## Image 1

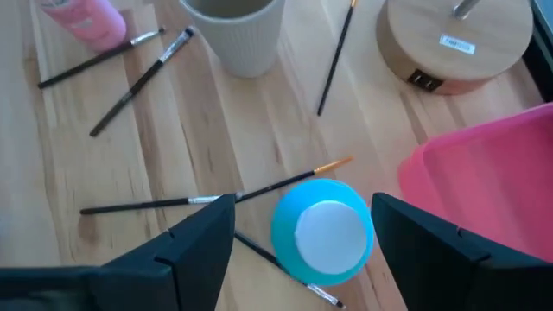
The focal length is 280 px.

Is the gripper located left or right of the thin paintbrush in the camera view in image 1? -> right
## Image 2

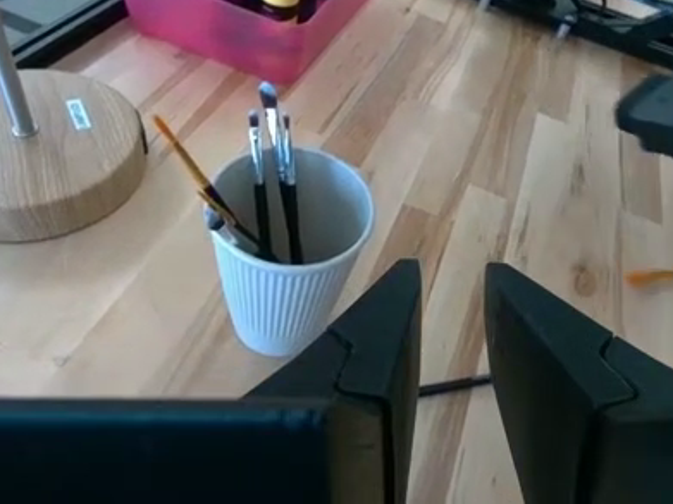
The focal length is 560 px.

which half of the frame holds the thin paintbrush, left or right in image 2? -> right
